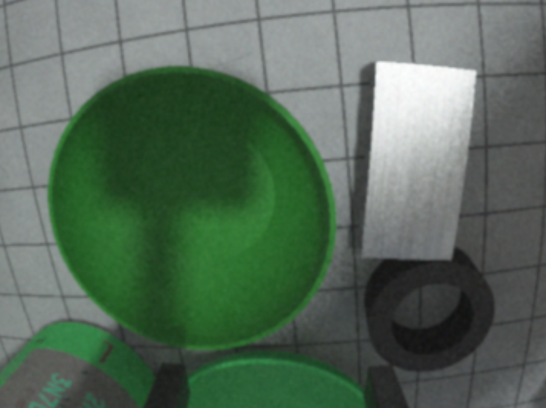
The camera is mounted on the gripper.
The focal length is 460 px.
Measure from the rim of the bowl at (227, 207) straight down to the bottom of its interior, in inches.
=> 1.2 in.
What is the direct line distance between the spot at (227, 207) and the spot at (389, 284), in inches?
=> 2.6 in.
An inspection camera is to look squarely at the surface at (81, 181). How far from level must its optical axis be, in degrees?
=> 30 degrees.
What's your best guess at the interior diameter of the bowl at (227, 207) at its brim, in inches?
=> 3.7 in.
